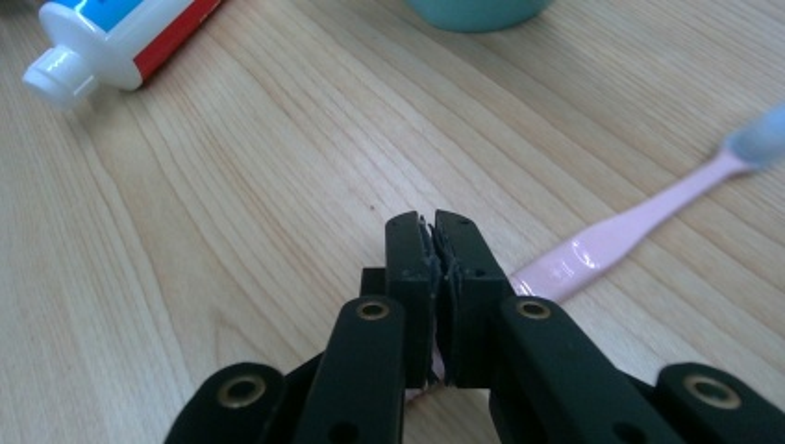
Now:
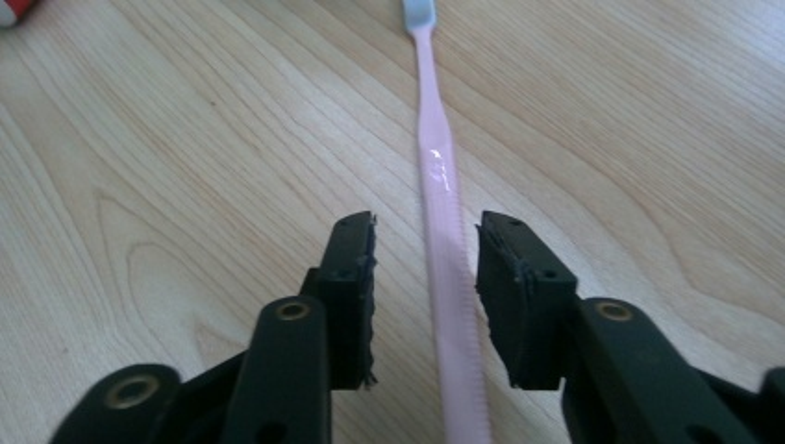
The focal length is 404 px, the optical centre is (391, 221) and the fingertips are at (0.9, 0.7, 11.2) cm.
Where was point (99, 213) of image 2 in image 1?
[215, 345]
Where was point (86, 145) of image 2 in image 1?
[205, 245]
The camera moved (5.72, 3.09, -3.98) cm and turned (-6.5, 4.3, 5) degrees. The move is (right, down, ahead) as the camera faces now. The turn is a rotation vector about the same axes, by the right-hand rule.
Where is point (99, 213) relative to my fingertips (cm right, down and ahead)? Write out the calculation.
In image 1: (215, 345)
Lens distortion: small
Without the rotation = (215, 345) rotated by (6.5, -4.3, -5) degrees = (193, 316)
Disparity in y = 316 - 213 = 103 px
Pixels from centre = 316 - 221 = 95 px
Depth = (focal length · move down - pixels from centre · move ahead) / disparity = (404 · 3.09 - 95 · (-3.98)) / 103 = (1248.36 - (-378.1)) / 103 = 1626.46 / 103 = 15.8 cm
Right of the camera ≈ -11.6 cm
Down from the camera ≈ -0.3 cm
From the fingertips = (right, down, depth) - fingertips = (-11.6, -0.3, 15.8) - (0.9, 0.7, 11.2) = (-12.5, -1.0, 4.6) cm
Between the fingers? no
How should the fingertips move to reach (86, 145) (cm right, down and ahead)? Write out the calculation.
In image 1: (205, 245)
Lens distortion: small
Without the rotation = (205, 245) rotated by (6.5, -4.3, -5) degrees = (168, 217)
Disparity in x = 168 - 86 = 82 px
Pixels from centre = 168 - 391 = -223 px
Depth = (focal length · move right - pixels from centre · move ahead) / disparity = (404 · 5.72 - (-223) · (-3.98)) / 82 = (2310.88 - 887.54) / 82 = 1423.34 / 82 = 17.4 cm
Right of the camera = (x - centre x) · depth / focal length = (86 - 391) · 17.4 / 404 = -13.1 cm
Down from the camera = (y - centre y) · depth / focal length = (145 - 221) · 17.4 / 404 = -3.3 cm
From the fingertips = (right, down, depth) - fingertips = (-13.1, -3.3, 17.4) - (0.9, 0.7, 11.2) = (-14.0, -4.0, 6.2) cm
Between the fingers? no
